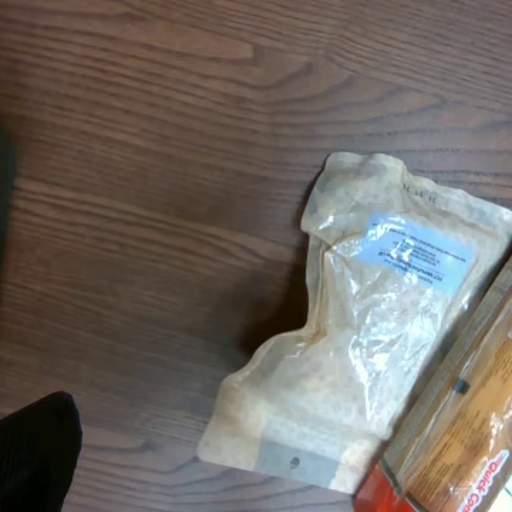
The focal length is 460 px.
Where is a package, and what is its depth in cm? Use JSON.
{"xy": [408, 239], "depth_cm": 28.3}
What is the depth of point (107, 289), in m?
0.32
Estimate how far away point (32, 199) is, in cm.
31.0
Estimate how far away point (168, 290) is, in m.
0.32
